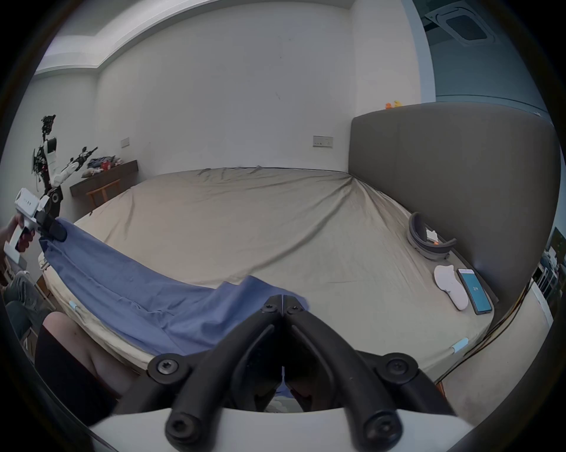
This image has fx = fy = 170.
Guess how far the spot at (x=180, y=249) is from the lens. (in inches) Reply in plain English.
The range from the camera to the spot at (x=180, y=249) is 15.6 in.
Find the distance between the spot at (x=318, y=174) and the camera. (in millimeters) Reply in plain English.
From the lens, the spot at (x=318, y=174) is about 1167 mm away.
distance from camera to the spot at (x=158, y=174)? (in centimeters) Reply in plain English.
The spot at (x=158, y=174) has a depth from the camera of 143.4 cm.
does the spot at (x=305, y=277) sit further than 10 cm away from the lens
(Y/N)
Y.
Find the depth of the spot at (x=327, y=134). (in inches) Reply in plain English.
The spot at (x=327, y=134) lies at roughly 50.1 in from the camera.
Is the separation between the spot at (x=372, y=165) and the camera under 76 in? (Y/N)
Y.
